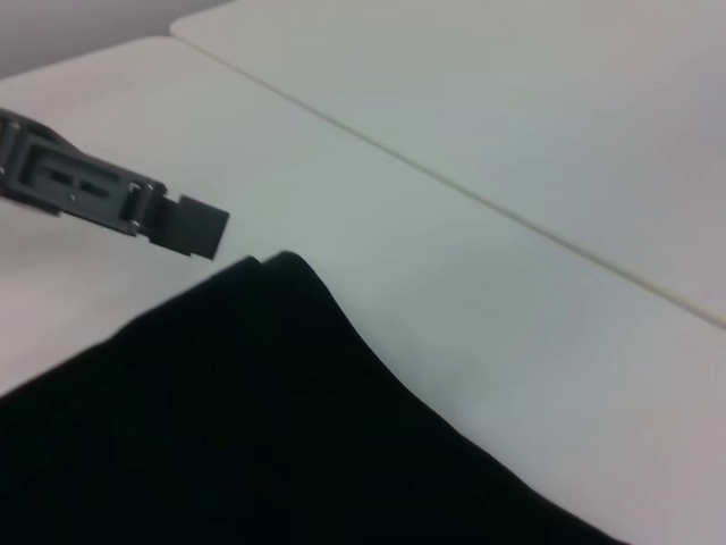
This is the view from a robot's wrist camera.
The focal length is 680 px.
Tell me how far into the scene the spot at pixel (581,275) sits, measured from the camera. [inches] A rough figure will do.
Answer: 14in or so.
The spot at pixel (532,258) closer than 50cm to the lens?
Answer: Yes.
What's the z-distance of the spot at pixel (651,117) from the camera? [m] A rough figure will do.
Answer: Approximately 0.48m.
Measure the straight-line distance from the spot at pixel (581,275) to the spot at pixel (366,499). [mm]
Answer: It's about 169mm.
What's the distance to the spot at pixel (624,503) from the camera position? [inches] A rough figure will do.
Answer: The camera is 10in from the spot at pixel (624,503).
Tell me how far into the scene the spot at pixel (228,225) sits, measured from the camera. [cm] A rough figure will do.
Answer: It's about 40cm away.
